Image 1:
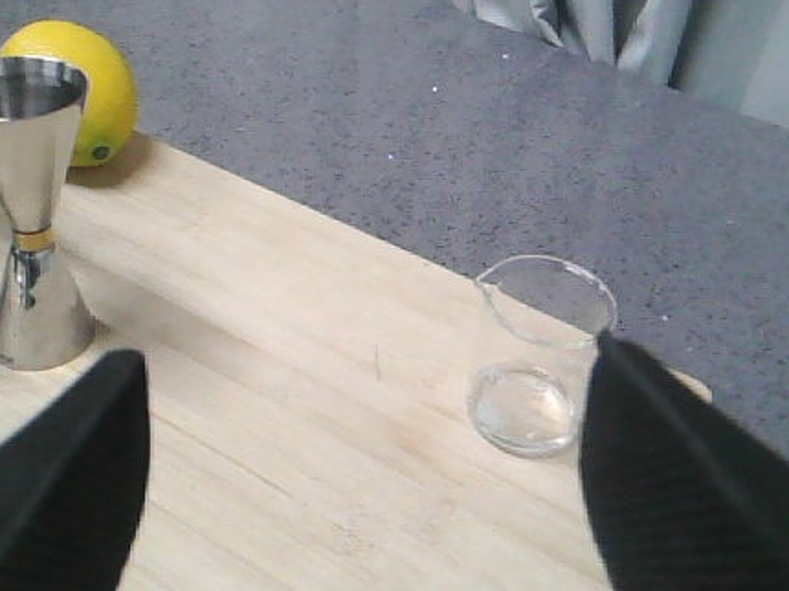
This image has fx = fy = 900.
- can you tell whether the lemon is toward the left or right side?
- left
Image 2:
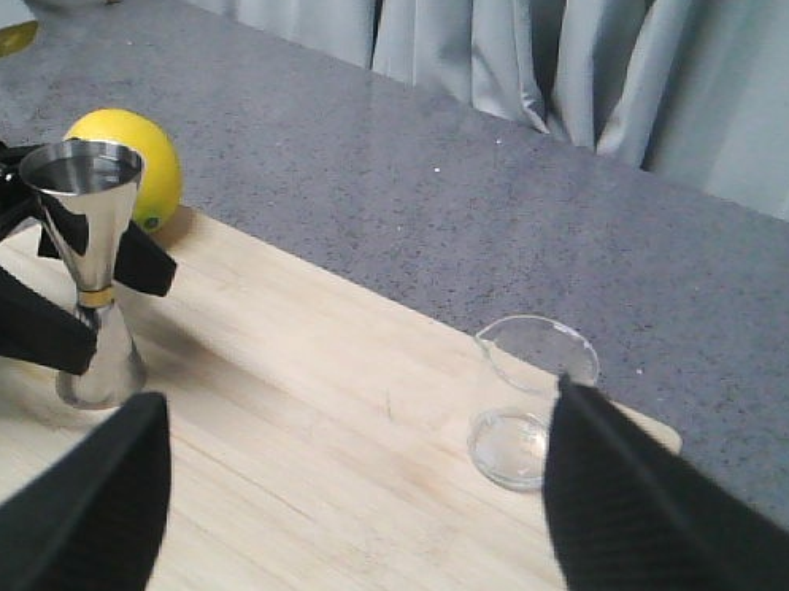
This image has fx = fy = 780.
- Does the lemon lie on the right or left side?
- left
